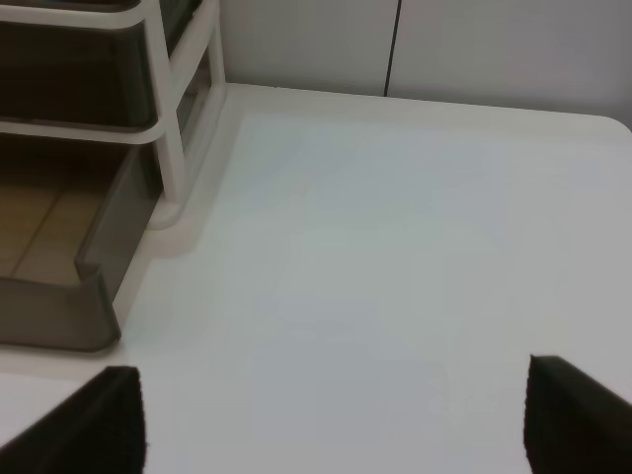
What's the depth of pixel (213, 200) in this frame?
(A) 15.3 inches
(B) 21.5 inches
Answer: B
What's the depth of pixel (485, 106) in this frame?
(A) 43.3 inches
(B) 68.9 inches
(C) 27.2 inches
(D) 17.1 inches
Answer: C
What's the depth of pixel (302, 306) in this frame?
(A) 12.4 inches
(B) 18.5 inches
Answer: B
